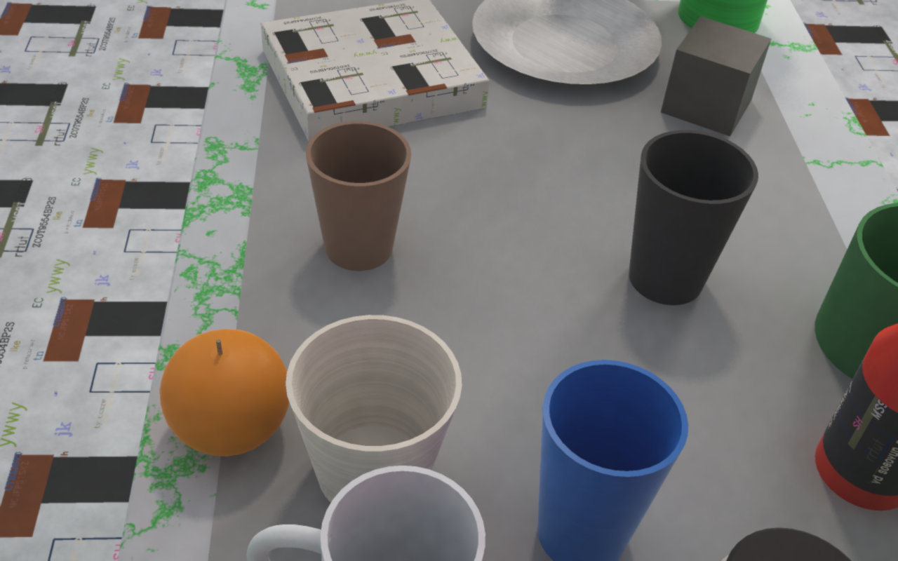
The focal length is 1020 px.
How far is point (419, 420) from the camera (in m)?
0.572
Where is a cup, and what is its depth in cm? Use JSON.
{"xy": [372, 397], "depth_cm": 57.7}
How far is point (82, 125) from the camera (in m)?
1.830
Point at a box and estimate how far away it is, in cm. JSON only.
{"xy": [373, 66], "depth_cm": 80.9}
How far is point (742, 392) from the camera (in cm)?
63.0
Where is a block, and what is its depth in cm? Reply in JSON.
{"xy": [715, 75], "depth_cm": 79.1}
